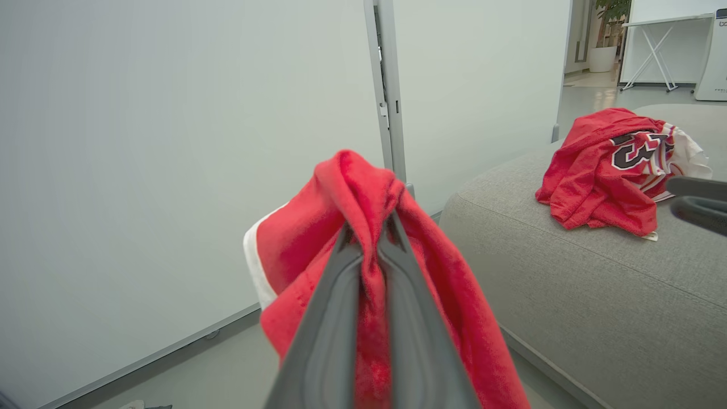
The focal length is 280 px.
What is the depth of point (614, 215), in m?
0.368
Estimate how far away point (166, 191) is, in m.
0.541
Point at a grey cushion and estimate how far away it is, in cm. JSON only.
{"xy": [606, 299], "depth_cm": 34.7}
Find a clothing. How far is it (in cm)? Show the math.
Location: (625, 151)
Endpoints: (573, 126), (655, 213)
Apparent size = √((655 - 573)² + (213 - 126)²) = 120 px
Actual size ≈ 16.8 cm
Depth = focal length · actual size / apparent size = 280 · 16.8 / 120 = 39.2 cm
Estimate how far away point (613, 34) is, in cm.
344.7
